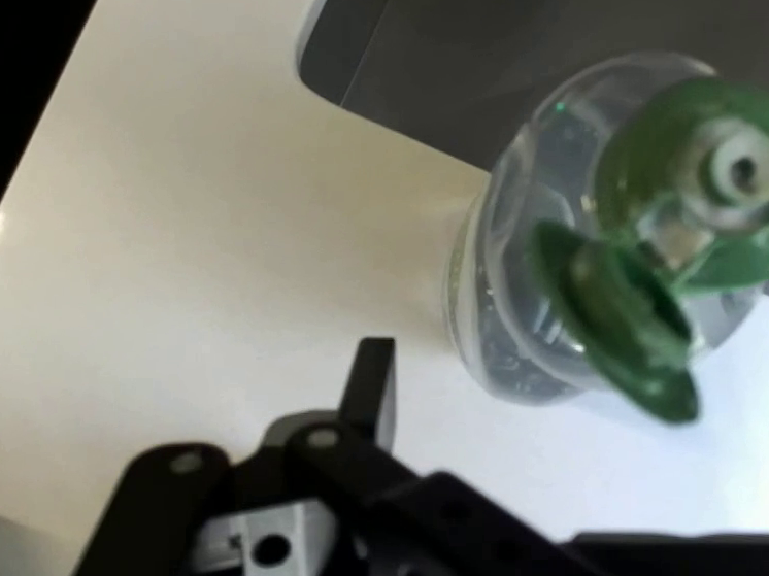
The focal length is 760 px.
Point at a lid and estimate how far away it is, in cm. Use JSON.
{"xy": [620, 312], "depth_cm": 7.8}
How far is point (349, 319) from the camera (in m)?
0.316
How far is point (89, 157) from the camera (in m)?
0.312
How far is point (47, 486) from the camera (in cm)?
30.5
